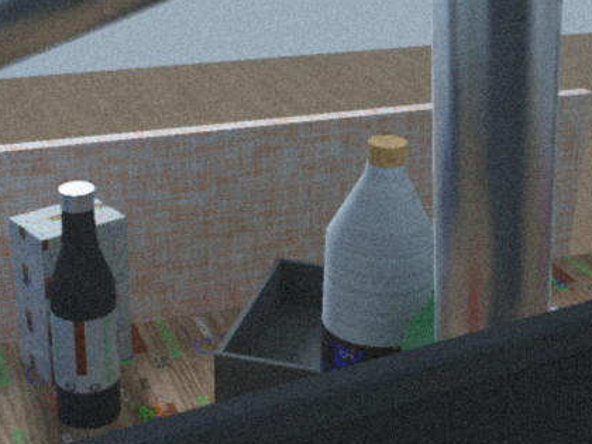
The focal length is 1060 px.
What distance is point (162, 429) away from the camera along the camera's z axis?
0.210 meters

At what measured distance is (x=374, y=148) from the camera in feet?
2.658

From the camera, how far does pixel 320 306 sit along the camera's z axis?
1208 mm

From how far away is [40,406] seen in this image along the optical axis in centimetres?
102.2

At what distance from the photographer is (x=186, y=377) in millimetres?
1079

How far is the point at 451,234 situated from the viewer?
704 millimetres

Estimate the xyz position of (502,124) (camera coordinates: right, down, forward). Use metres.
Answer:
(0.126, -0.060, 0.656)

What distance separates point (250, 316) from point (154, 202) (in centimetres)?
23.4

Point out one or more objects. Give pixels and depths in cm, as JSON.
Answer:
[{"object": "bottle", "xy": [83, 317], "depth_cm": 94.3}]

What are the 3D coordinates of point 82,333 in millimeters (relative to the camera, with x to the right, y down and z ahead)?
(-191, 100, 949)

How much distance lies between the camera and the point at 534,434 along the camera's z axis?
26.3cm

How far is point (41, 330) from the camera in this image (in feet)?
3.412
